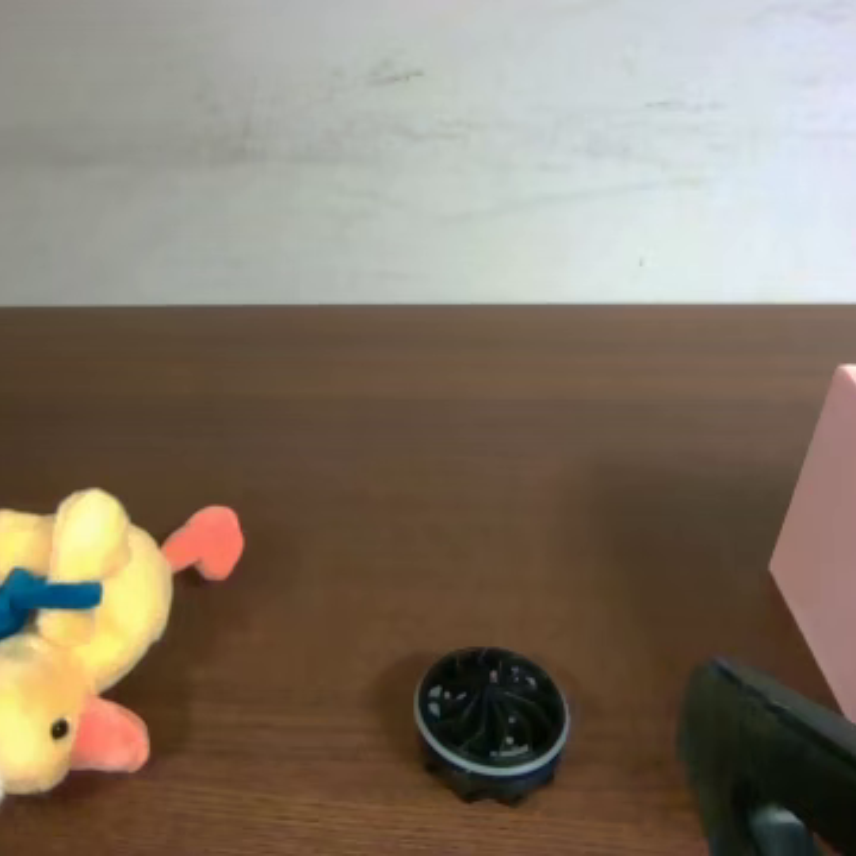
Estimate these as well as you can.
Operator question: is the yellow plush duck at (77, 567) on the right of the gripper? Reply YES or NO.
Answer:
NO
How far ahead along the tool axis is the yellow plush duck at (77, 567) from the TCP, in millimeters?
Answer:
156 millimeters
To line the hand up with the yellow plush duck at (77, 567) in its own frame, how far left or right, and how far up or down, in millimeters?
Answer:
88 millimeters to the left and 94 millimeters down
